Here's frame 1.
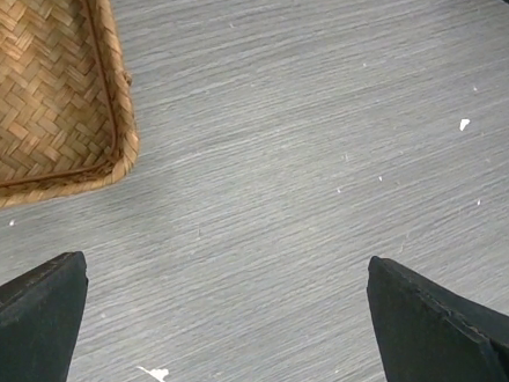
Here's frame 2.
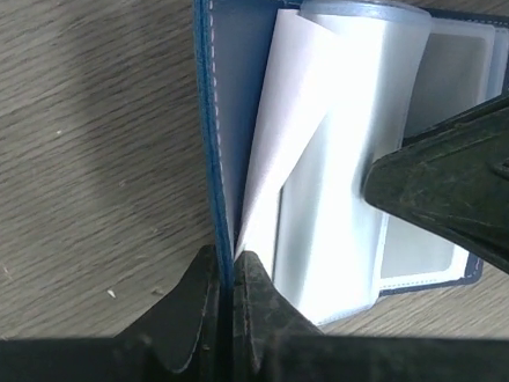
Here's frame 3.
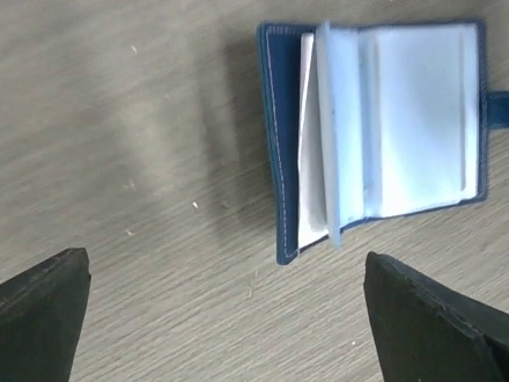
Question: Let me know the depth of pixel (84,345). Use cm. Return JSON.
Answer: {"result_cm": 24.0}

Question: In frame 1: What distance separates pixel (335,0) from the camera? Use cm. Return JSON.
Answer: {"result_cm": 32.8}

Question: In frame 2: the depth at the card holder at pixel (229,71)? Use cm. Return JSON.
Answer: {"result_cm": 12.2}

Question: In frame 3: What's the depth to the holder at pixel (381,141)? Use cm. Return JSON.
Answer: {"result_cm": 26.3}

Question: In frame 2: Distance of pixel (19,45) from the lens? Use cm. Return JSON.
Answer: {"result_cm": 13.3}

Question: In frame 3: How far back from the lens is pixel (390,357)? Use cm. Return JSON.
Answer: {"result_cm": 12.6}

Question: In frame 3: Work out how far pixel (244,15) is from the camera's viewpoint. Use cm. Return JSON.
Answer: {"result_cm": 24.2}

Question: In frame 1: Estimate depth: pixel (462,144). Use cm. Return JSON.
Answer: {"result_cm": 38.1}

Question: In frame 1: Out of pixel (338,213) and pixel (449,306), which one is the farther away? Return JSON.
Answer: {"result": "pixel (338,213)"}

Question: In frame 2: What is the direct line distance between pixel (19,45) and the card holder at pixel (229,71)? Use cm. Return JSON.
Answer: {"result_cm": 5.9}

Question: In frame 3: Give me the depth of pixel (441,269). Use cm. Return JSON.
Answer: {"result_cm": 30.2}

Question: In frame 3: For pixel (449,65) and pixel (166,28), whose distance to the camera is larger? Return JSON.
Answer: {"result": "pixel (449,65)"}

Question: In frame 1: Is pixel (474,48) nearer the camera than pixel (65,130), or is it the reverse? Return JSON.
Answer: {"result": "pixel (65,130)"}

